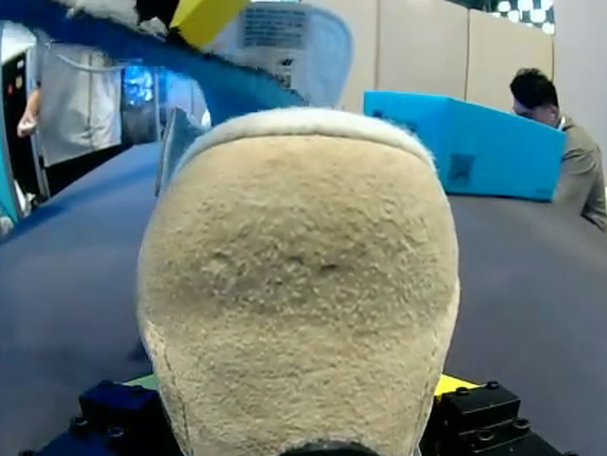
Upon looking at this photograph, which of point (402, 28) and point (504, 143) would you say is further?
point (402, 28)

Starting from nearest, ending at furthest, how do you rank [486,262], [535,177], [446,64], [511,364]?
[511,364], [486,262], [535,177], [446,64]

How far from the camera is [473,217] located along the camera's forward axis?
33.2 cm

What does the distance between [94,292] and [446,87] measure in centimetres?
262.2

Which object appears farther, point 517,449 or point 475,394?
point 475,394

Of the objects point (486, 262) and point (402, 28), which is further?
point (402, 28)

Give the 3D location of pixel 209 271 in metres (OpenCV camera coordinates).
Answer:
(-0.018, 0.008, 0.054)

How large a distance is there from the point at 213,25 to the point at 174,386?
96 mm

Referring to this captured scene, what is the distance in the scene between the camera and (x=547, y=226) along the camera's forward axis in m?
0.332

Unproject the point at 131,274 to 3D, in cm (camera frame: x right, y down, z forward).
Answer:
(-13.7, 3.4, 21.1)

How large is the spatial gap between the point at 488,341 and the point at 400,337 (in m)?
0.144

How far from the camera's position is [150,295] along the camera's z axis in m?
0.058

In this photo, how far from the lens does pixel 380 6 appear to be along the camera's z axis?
1.792 meters

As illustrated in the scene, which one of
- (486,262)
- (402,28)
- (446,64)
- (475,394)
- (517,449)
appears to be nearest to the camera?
(517,449)

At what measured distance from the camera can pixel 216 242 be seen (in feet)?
0.178

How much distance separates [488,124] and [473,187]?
0.102 m

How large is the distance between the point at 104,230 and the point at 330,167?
320mm

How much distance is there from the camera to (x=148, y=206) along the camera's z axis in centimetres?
34.3

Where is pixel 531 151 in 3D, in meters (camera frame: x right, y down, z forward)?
(0.385, -0.141, 0.398)

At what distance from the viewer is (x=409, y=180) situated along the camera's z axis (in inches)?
2.23

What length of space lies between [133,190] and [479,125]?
0.522 meters

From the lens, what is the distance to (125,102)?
1780mm

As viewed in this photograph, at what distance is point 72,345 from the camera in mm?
137
